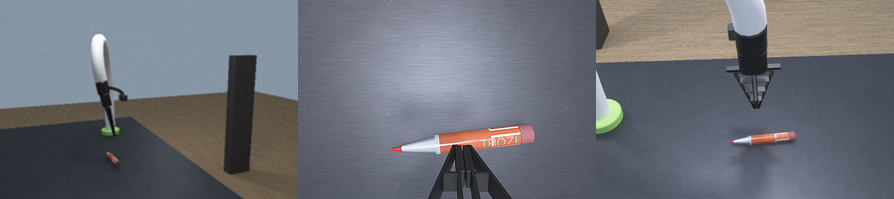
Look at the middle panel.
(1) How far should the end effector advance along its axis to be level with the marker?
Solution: About 7.2 centimeters
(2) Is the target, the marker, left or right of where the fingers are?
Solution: Right
